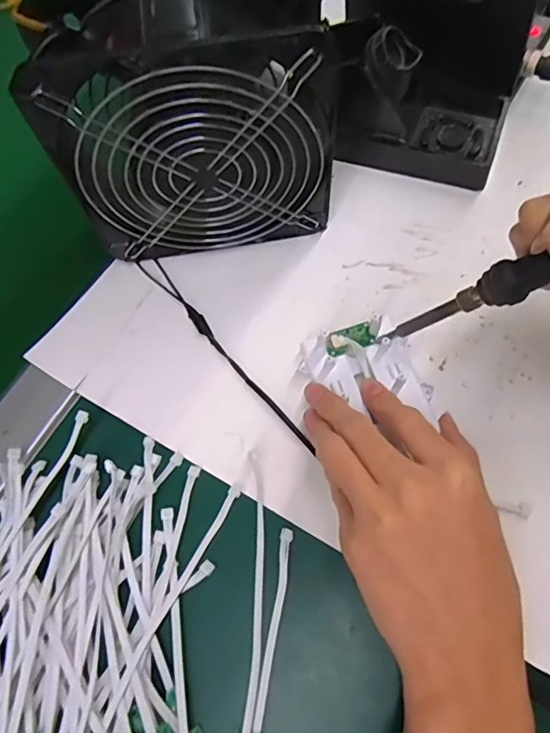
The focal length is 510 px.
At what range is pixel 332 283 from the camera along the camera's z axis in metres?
0.34

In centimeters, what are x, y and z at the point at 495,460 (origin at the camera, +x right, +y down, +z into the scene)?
(12.5, 5.3, 28.5)

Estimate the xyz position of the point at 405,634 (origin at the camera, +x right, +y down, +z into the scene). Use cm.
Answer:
(5.6, 11.5, 22.0)

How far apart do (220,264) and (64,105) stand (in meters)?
0.14

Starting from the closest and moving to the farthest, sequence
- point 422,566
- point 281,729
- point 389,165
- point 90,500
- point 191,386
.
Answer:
point 422,566 → point 281,729 → point 90,500 → point 191,386 → point 389,165

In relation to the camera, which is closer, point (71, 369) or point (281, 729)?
point (281, 729)

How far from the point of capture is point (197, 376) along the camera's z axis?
0.32 m

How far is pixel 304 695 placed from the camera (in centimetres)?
25.8

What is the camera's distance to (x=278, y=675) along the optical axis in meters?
0.26

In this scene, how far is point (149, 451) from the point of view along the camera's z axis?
1.009 feet

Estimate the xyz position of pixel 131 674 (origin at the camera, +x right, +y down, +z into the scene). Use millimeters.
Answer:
(-69, 149, 254)

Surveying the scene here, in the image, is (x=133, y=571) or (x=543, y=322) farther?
(x=543, y=322)

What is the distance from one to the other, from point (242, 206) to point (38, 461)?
197 millimetres

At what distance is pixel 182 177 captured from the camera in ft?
0.93

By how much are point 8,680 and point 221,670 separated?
10.2 cm

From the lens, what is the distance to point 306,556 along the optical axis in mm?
279

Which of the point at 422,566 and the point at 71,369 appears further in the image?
the point at 71,369

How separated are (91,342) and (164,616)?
0.17 meters

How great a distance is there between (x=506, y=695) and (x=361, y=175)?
0.33 m

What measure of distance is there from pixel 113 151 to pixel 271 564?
233mm

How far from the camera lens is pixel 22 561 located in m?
0.28

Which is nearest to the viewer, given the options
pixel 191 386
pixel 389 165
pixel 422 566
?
pixel 422 566

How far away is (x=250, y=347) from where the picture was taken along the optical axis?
1.081 feet
